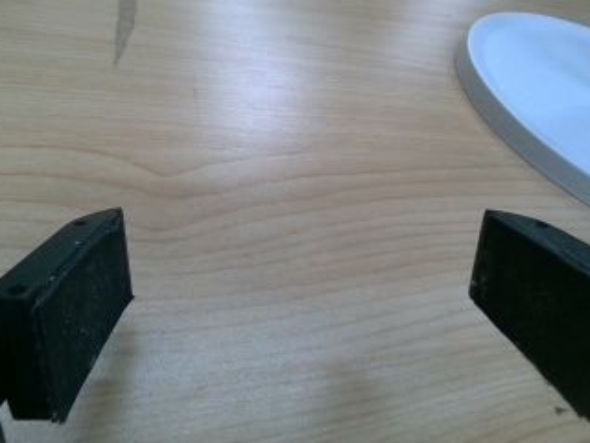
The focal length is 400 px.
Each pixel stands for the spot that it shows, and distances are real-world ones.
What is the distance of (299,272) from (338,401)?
1.62 inches

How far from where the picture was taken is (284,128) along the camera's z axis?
0.18 meters

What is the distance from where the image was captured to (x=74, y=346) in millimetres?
67

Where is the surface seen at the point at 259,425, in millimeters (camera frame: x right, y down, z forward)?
(-9, 53, 102)

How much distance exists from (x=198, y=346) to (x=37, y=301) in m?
0.06

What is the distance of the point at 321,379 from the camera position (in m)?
0.11

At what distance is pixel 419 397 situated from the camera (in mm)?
119

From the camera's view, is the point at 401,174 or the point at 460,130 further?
the point at 460,130

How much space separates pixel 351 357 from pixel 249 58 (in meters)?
0.15

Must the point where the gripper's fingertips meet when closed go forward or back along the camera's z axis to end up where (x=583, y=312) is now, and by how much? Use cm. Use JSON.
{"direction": "back", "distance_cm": 4.2}

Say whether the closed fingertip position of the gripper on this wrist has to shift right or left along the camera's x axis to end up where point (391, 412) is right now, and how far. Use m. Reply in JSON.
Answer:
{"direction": "right", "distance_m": 0.027}

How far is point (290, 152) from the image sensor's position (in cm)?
16.8

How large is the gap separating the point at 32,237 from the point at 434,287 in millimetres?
134

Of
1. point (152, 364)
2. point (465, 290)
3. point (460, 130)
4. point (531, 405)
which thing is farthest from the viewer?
point (460, 130)

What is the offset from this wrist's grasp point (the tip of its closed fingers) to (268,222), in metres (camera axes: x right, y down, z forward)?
(-0.010, -0.006, 0.030)

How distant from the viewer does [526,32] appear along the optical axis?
0.29 m

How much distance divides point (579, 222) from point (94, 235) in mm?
204

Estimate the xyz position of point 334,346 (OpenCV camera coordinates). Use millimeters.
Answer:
(12, 37, 121)

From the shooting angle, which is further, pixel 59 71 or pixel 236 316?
pixel 59 71

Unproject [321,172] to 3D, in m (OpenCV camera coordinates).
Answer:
(0.011, -0.020, 0.166)

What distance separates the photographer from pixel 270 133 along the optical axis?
0.17 metres

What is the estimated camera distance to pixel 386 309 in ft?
0.44

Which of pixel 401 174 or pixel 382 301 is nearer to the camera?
pixel 382 301

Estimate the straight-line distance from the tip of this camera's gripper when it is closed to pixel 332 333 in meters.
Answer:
0.03

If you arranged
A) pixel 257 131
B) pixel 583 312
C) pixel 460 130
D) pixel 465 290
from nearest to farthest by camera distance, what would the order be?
pixel 583 312
pixel 465 290
pixel 257 131
pixel 460 130

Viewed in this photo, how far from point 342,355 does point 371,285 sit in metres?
0.03

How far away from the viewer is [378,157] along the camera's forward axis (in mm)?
182
